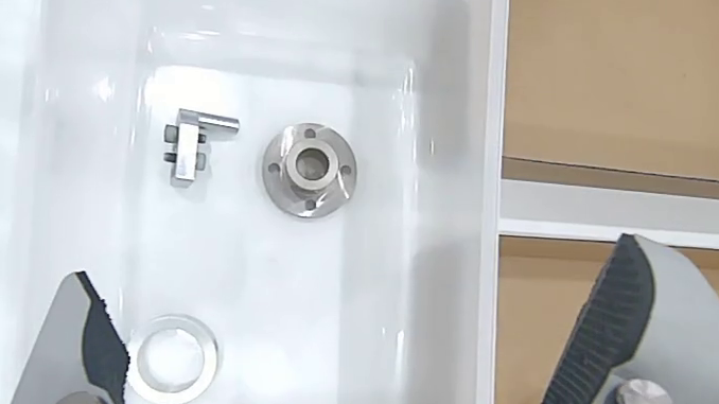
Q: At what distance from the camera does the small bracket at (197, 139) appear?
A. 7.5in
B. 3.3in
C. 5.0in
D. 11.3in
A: D.
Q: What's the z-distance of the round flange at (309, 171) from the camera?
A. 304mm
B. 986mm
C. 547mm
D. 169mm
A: A.
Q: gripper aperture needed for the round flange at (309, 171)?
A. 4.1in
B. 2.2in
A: B.
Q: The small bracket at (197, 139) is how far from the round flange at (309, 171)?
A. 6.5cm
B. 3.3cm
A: A.
